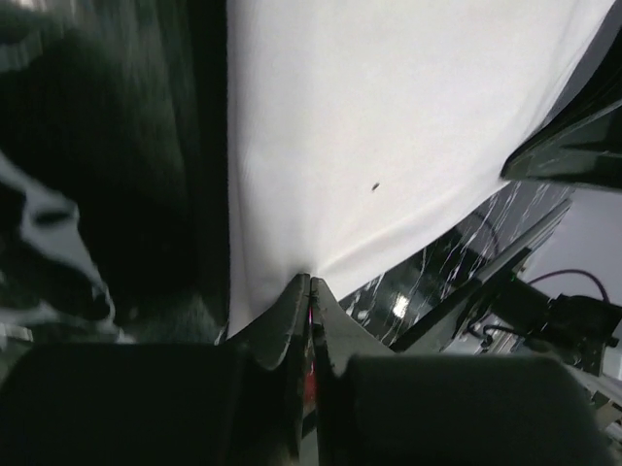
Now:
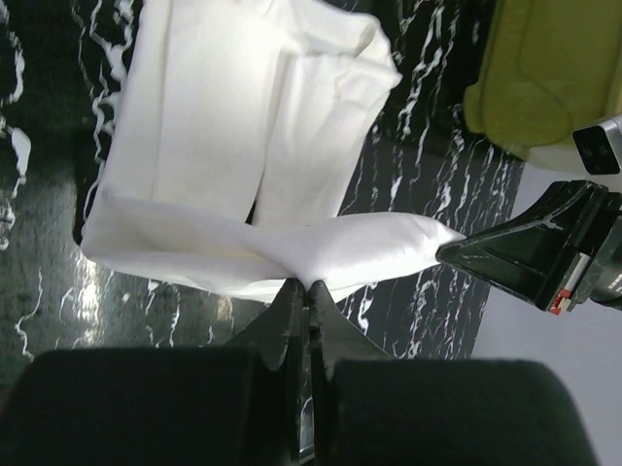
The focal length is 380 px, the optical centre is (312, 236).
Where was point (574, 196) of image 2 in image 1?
moved
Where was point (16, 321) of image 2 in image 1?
out of view
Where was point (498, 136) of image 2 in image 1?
out of view
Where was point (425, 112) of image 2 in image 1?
out of view
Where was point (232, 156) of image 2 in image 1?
out of view
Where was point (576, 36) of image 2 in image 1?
out of view
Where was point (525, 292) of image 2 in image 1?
moved
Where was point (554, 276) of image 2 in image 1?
out of view
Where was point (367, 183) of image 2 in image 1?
out of view
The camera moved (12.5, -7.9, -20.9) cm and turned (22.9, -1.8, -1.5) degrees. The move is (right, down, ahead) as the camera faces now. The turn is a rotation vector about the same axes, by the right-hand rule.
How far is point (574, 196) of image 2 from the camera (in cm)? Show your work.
In image 1: it moved, so can't triangulate
Estimated depth ≈ 27.6 cm
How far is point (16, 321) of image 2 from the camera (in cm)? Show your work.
In image 1: out of view, so can't triangulate
Estimated depth ≈ 24.7 cm
